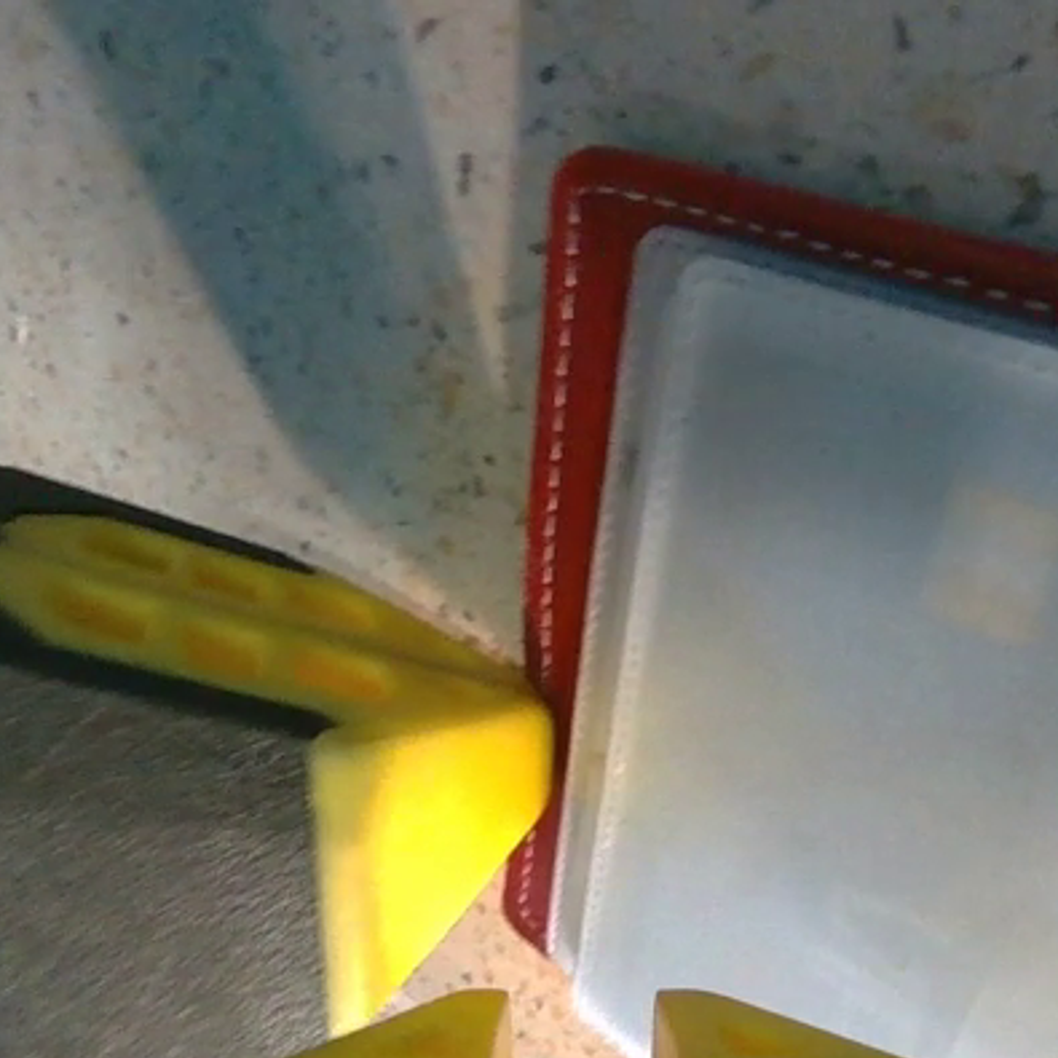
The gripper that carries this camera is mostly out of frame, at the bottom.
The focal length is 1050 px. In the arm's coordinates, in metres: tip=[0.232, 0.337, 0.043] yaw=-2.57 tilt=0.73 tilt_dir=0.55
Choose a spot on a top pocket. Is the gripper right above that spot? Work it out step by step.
Top pocket: at (912, 778)
Spot straight below the gripper: (732, 912)
Gap right in the image ≈ 0.017 m
Gap up in the image ≈ 0.024 m
Image right, in the arm's axes = (cos(yaw), sin(yaw)) = (cos(-2.57), sin(-2.57)) = (-0.841, -0.541)
Image up, in the arm's axes = (-sin(yaw), cos(yaw)) = (0.541, -0.841)
Move = gap right × image right + gap up × image up = 0.017 × (-0.841, -0.541) + 0.024 × (0.541, -0.841) = (-0.001, -0.029) m
Goal = tip + move = (0.232, 0.337) + (-0.001, -0.029) = (0.231, 0.308) m
Distance to move = √((-0.001)² + (-0.029)²) = 0.029 m
Lined up (within 0.02 m)? 0.029 ≥ 0.02, so no
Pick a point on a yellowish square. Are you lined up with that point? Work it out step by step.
Yellowish square: at (1005, 555)
Spot straight below the gripper: (732, 912)
Gap right in the image ≈ 0.022 m
Gap up in the image ≈ 0.045 m
Image right, in the arm's axes = (cos(yaw), sin(yaw)) = (cos(-2.57), sin(-2.57)) = (-0.841, -0.541)
Image up, in the arm's axes = (-sin(yaw), cos(yaw)) = (0.541, -0.841)
Move = gap right × image right + gap up × image up = 0.022 × (-0.841, -0.541) + 0.045 × (0.541, -0.841) = (0.006, -0.050) m
Goal = tip + move = (0.232, 0.337) + (0.006, -0.050) = (0.238, 0.287) m
Distance to move = √(0.006² + (-0.050)²) = 0.050 m
Lined up (within 0.02 m)? 0.050 ≥ 0.02, so no
